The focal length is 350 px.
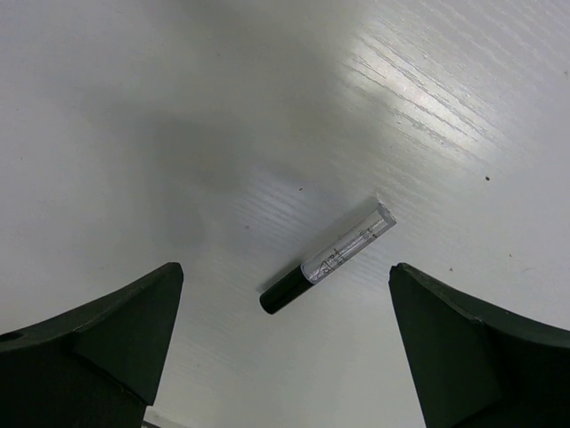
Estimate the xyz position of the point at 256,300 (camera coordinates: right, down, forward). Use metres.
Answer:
(-0.022, 0.051, 0.217)

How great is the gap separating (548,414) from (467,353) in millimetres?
24

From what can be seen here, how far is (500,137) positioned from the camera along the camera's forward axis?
16.5cm

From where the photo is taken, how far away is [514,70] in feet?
0.501

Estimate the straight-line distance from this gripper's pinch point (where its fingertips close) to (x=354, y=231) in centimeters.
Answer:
5.2

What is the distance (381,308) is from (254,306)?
0.078 m

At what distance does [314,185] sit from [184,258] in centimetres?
8.9

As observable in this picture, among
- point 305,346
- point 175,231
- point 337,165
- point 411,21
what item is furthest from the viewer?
point 305,346

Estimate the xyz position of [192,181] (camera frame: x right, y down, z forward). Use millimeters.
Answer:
(-52, -20, 186)

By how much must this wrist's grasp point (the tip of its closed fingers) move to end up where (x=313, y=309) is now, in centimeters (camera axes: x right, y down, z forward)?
(1.6, 3.5, 6.8)

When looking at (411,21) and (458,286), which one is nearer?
(411,21)

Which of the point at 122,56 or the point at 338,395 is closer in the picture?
the point at 122,56

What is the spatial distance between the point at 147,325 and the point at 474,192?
161 millimetres

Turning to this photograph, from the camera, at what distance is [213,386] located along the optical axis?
253mm

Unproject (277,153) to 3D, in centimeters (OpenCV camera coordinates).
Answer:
(-0.7, -3.2, 17.6)

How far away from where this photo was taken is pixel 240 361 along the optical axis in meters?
0.241

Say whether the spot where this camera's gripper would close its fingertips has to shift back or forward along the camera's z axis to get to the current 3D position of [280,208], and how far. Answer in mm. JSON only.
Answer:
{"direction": "forward", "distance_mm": 40}

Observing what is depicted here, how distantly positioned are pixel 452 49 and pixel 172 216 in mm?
161

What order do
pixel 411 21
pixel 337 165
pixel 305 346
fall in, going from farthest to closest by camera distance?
pixel 305 346 → pixel 337 165 → pixel 411 21

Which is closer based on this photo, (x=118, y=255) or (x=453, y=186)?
(x=453, y=186)

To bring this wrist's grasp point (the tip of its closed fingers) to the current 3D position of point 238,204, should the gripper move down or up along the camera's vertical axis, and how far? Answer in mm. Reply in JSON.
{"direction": "up", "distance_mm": 29}

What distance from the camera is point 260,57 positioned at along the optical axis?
0.158 meters

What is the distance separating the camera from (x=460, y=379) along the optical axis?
90mm

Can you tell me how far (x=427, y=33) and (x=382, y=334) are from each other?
0.556 feet

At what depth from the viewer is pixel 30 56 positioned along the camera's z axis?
0.538 feet

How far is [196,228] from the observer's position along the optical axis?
198mm

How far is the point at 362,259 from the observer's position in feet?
0.652
